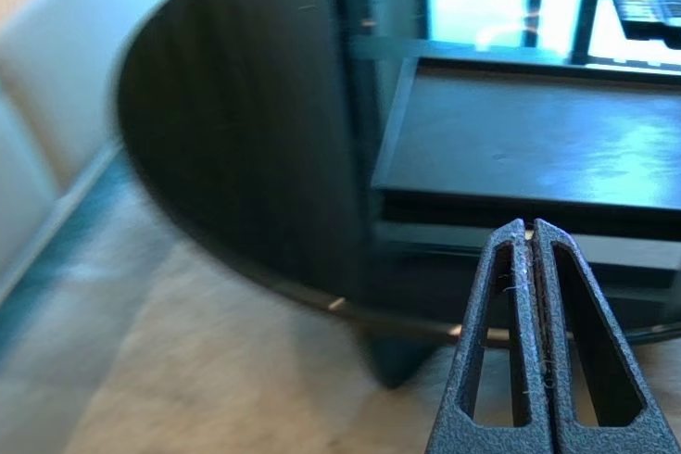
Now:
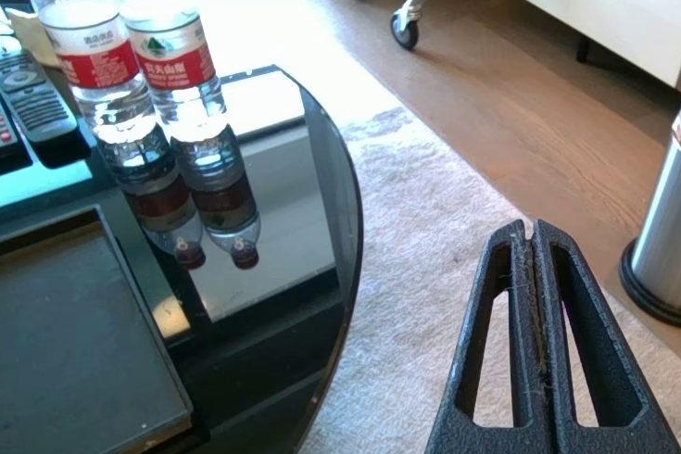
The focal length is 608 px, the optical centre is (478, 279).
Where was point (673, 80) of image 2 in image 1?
out of view
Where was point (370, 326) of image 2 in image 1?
hidden
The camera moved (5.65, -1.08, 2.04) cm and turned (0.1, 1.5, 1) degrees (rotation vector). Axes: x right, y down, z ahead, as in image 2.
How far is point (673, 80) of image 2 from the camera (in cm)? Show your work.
Same point in image 1: out of view, so can't triangulate
Depth by eye ~ 135.5 cm
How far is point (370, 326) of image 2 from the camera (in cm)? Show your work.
Same point in image 1: hidden, so can't triangulate
Depth by eye ~ 100.1 cm
